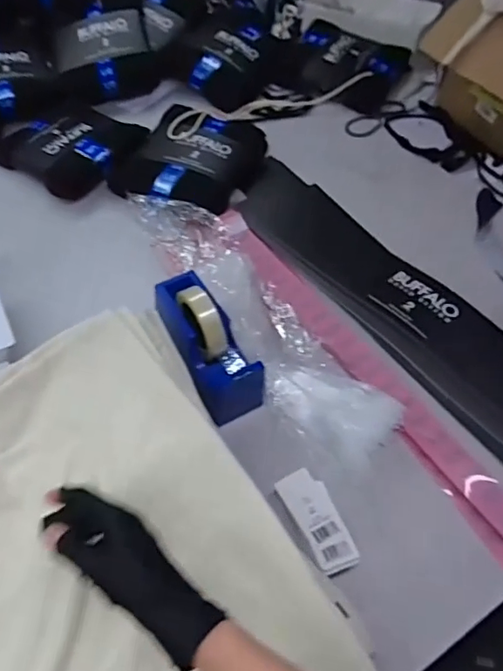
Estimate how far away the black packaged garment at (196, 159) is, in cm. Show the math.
Edges: (108, 185), (267, 143)
Real size: about 31.7 cm
Size in the image = sqrt((267 - 108)^2 + (185 - 143)^2) = 164 px
Focal length: about 520 px
Distance from the camera = focal length * real size / size in the image = 520 * 31.7 / 164 = 100.5 cm
